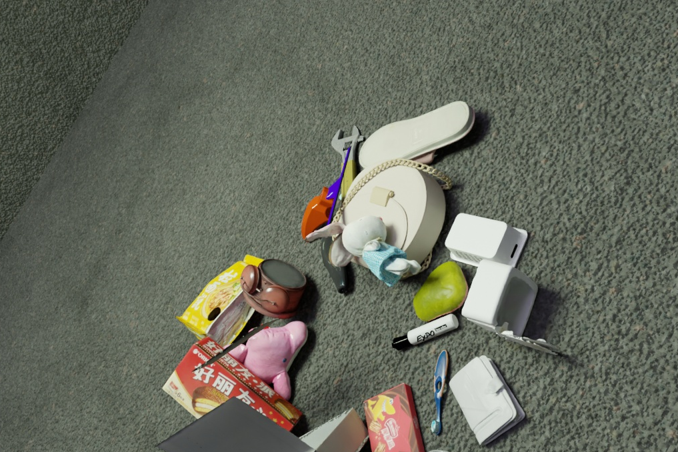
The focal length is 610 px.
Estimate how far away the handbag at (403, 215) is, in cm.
114.8
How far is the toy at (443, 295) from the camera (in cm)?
102.9
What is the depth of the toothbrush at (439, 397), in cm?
97.3
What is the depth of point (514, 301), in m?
0.833
